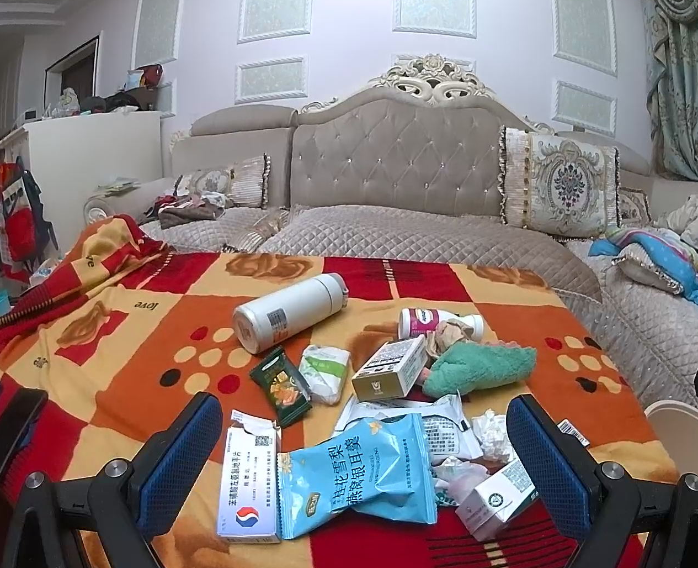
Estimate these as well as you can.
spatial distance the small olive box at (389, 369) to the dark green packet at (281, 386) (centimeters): 11
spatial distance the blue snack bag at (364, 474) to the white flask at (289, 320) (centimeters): 24
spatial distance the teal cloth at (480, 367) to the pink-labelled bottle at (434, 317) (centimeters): 11
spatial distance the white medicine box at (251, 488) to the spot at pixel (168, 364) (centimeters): 24
